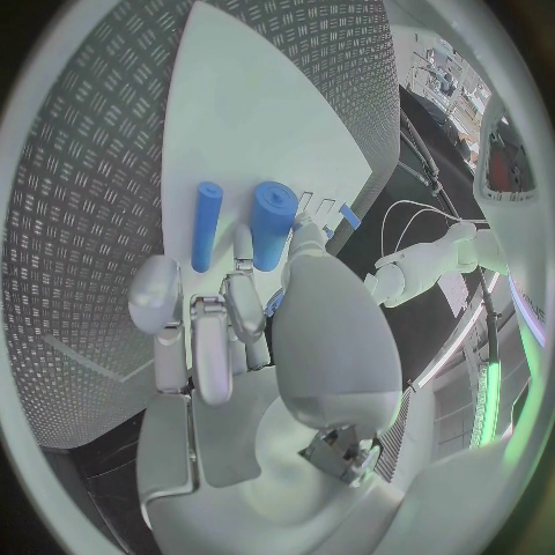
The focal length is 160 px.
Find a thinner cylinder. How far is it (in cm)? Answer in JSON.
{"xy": [208, 226], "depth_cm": 8.3}
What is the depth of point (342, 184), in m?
0.218
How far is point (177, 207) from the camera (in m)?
0.076
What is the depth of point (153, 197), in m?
0.066
